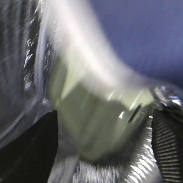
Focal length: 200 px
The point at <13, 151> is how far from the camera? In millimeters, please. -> 80mm, roughly.
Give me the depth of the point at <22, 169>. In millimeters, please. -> 74mm or so.
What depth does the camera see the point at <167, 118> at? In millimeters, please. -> 102mm.
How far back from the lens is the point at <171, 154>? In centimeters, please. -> That's 9.0cm.
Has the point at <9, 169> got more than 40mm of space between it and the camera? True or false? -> True.
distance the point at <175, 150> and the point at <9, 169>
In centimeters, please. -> About 6.5cm.
